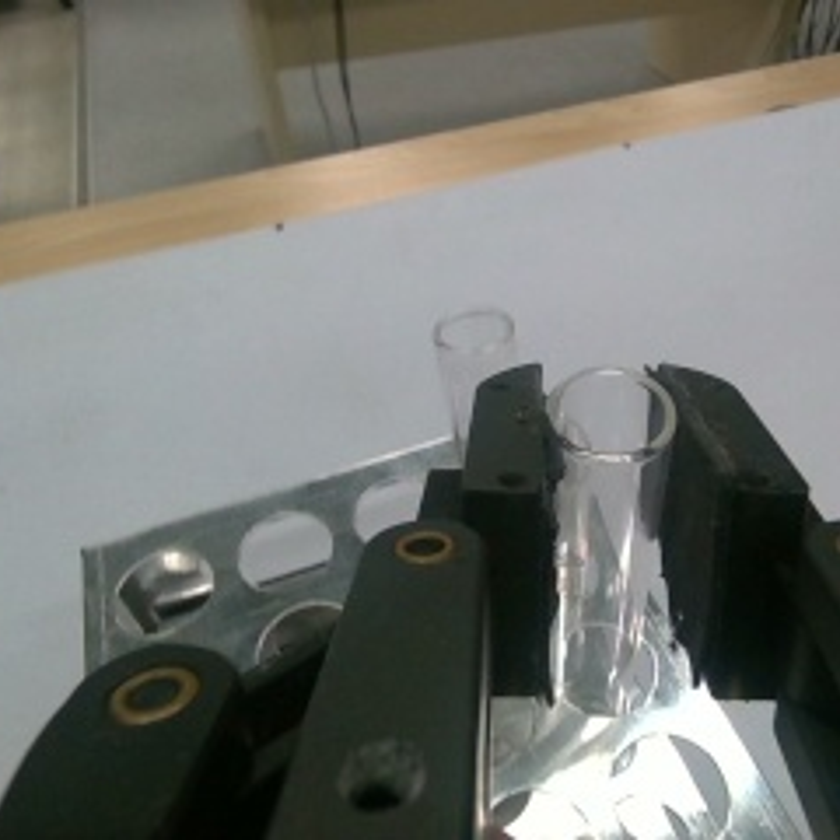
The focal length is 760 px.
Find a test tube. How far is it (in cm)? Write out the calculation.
Pixel: (610, 411)
Edges: (610, 369), (610, 715)
Size in the image = 715 - 369 = 346 px
True size ~ 5.1 cm
Depth = focal length * true size / size in the image = 760 * 5.1 / 346 = 11.2 cm
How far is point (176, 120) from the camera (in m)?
2.088
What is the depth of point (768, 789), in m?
0.180
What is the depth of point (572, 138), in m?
0.491
